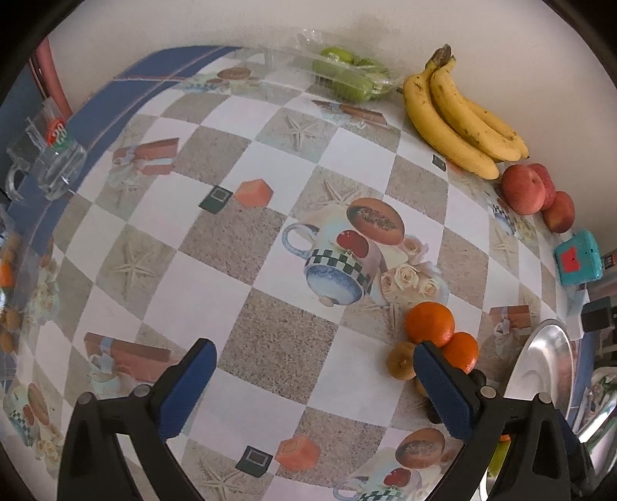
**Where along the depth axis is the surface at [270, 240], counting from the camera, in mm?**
About 171 mm from the camera.

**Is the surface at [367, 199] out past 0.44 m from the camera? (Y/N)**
N.

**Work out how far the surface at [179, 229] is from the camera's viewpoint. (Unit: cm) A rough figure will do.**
Around 16 cm.

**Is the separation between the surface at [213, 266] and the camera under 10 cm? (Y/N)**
N.

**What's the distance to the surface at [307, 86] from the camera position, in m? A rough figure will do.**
0.24 m from the camera.

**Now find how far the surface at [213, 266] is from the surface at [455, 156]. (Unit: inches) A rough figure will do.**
Approximately 11 in.

